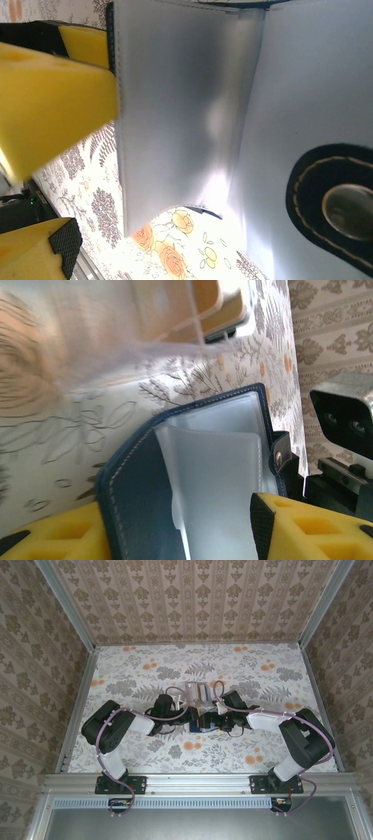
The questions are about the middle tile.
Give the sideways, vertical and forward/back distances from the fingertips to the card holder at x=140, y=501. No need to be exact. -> Left by 2cm, then up by 1cm, then back by 0cm
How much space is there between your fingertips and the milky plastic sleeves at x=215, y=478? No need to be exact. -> Approximately 2cm
